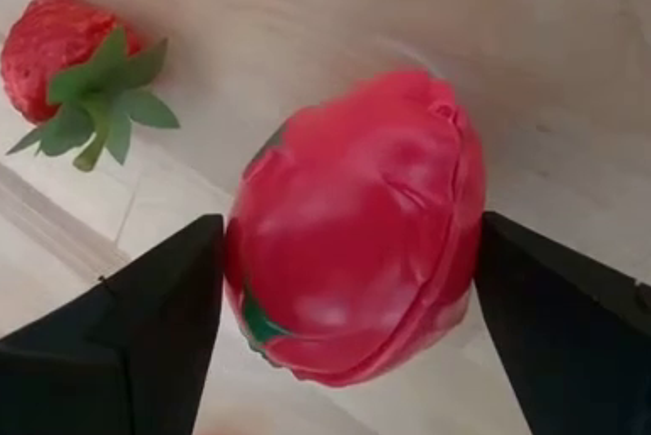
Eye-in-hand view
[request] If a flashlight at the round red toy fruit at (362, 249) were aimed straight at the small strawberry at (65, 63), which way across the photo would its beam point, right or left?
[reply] left
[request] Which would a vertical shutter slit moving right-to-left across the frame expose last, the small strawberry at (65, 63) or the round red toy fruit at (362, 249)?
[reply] the small strawberry
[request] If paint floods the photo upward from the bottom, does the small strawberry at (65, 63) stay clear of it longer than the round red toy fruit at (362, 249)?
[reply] yes
